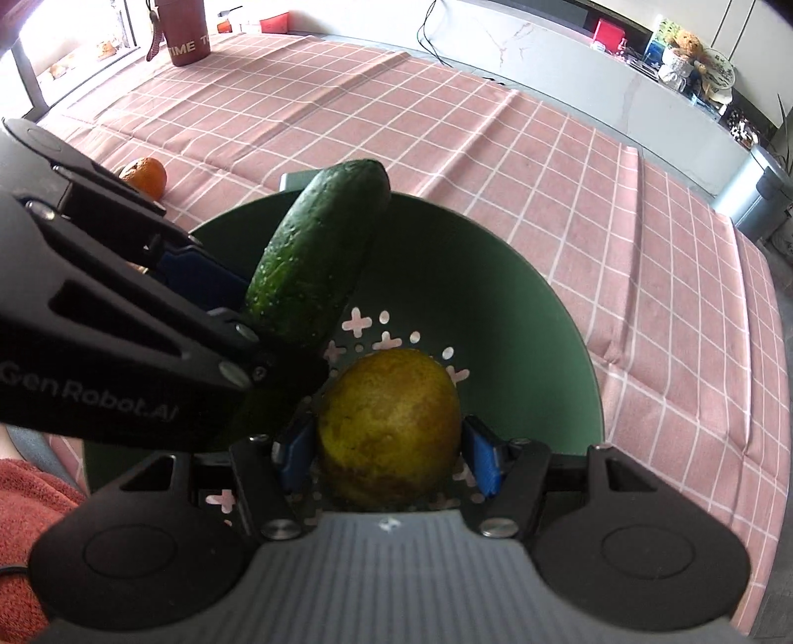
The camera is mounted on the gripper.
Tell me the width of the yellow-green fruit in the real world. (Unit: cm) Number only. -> 4.9
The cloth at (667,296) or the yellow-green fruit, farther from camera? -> cloth
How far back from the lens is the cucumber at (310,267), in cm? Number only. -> 11.7
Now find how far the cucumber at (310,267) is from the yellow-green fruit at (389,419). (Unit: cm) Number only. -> 5.5
